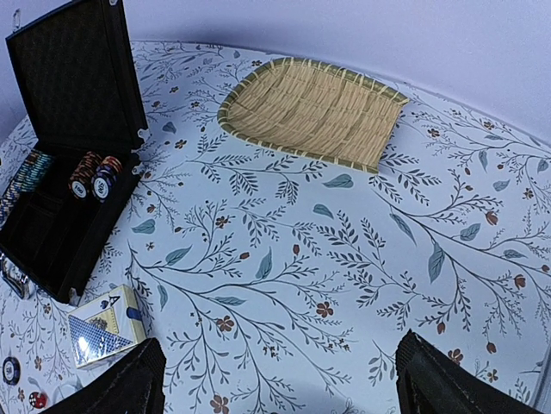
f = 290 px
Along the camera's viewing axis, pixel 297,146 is 31.1 centimetres out.
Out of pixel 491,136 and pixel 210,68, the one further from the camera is pixel 210,68.
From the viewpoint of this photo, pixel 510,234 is 24.1 centimetres away.
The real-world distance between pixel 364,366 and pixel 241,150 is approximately 27.0 centimetres.
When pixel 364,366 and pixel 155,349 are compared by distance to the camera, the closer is pixel 155,349.
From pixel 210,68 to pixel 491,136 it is 45.1 centimetres.
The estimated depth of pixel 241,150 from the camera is 35.2 centimetres.
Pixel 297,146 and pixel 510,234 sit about 25.2 centimetres from each other.
